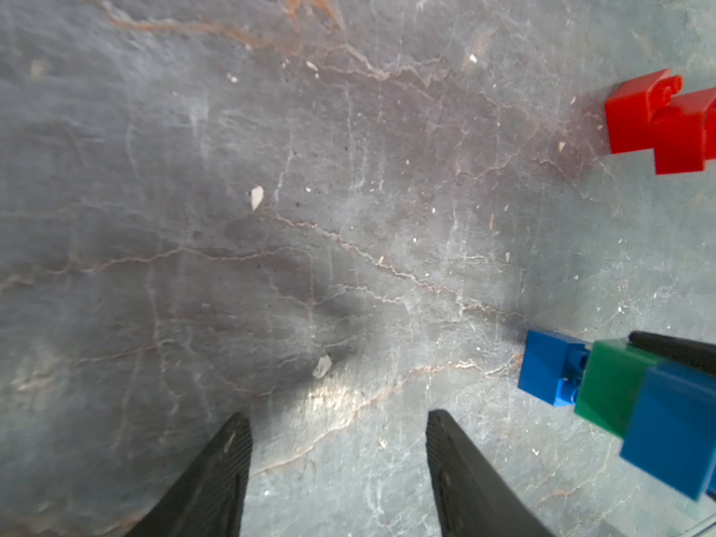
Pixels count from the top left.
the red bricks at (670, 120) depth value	17.4 cm
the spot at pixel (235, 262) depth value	8.8 cm
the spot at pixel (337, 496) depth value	11.9 cm
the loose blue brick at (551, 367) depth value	16.7 cm
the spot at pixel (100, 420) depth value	7.5 cm
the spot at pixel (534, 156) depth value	15.9 cm
